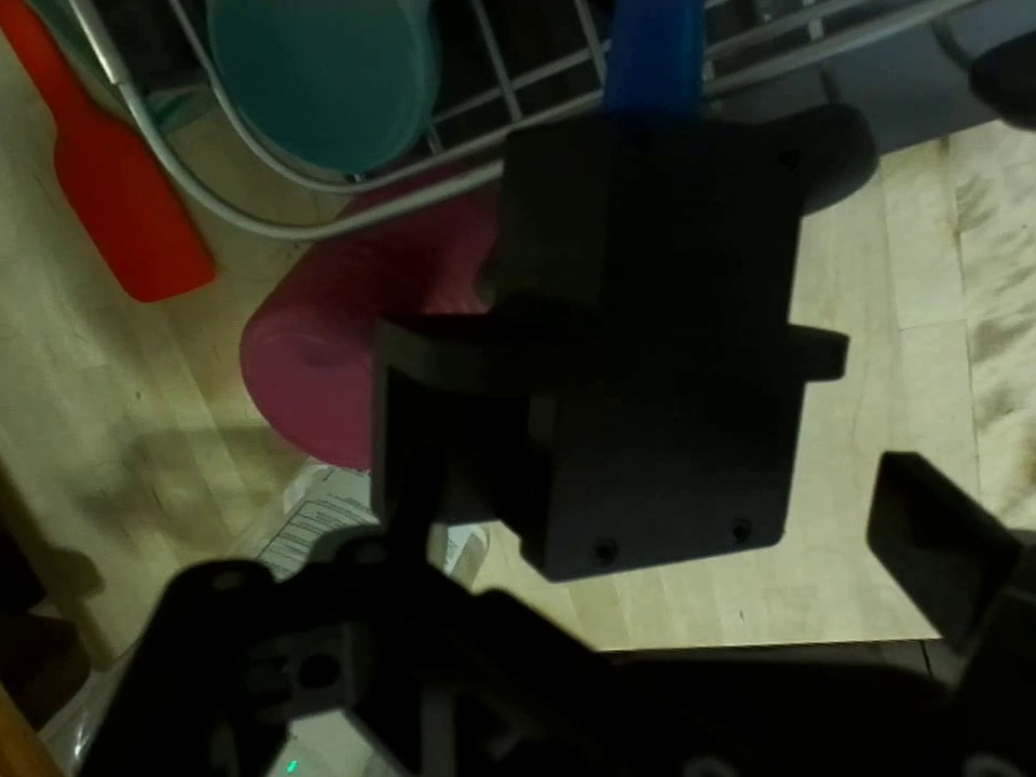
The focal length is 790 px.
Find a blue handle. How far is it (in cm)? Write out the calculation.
Location: (670, 93)
Edge pixels: (610, 53), (702, 58)
Span in the image = √((702 - 610)² + (58 - 53)²) = 92 px
True span ≈ 1.8 cm
Depth = focal length · true span / span in the image = 790 · 1.8 / 92 = 15.5 cm
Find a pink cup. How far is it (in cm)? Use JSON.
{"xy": [397, 268], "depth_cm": 21.7}
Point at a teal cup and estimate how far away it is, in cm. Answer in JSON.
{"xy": [325, 63], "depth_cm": 23.6}
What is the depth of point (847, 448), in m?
0.332
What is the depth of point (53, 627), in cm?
42.3
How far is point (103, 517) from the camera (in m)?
0.473
